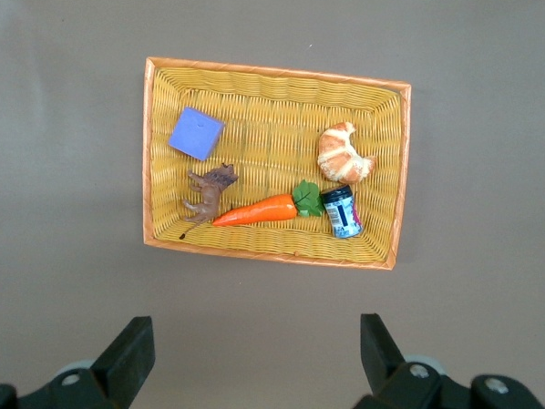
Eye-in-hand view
- end effector advance needed to reach the orange carrot at 278,208: 40 centimetres.
